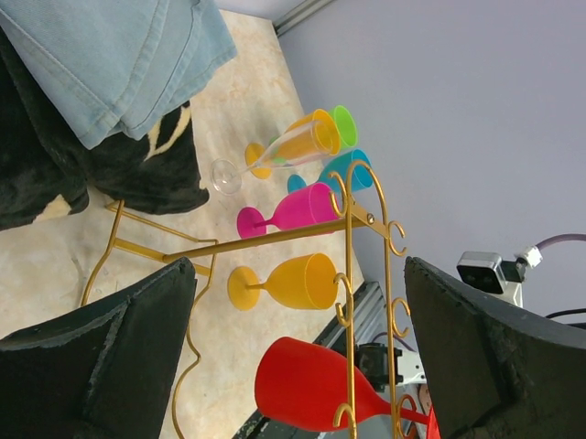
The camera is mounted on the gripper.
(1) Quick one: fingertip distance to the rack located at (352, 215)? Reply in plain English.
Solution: The straight-line distance between the gripper tips and the rack located at (352, 215) is 5.5 in.
